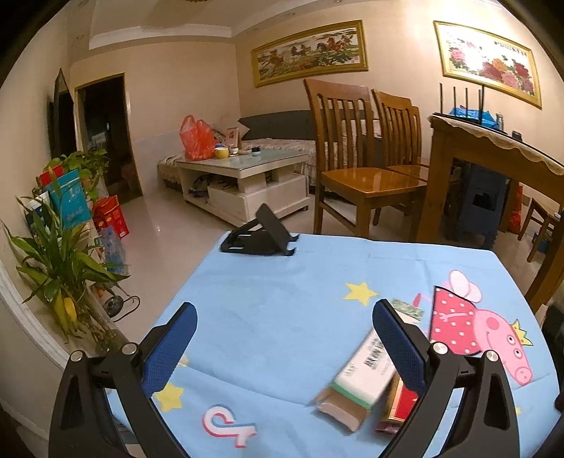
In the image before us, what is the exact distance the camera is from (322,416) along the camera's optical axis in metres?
0.159

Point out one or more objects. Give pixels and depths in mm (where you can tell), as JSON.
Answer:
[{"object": "black folding phone stand", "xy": [261, 236]}, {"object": "long white-and-green carton", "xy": [366, 373], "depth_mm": 173}, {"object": "TikTok-style note logo", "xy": [229, 425], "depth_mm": 153}]

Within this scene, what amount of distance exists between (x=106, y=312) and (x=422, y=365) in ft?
4.263

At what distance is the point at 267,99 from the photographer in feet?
9.541

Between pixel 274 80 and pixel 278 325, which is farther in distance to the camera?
pixel 274 80

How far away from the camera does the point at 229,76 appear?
115.62 inches

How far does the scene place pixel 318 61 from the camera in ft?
6.745

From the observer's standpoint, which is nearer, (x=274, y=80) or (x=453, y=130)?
(x=453, y=130)

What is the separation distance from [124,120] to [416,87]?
12.751ft

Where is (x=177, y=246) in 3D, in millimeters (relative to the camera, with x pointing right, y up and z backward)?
(-755, -23, -1400)

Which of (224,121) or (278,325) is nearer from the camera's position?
(278,325)

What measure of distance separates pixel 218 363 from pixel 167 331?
179 millimetres

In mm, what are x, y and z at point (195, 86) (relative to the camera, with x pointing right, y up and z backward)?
(-1437, 2556, -2612)

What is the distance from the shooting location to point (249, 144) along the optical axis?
2.617m

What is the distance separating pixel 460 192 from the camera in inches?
42.57

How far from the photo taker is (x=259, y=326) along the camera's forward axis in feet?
0.873

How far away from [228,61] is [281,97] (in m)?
1.444

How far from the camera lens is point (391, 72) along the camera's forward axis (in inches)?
62.79
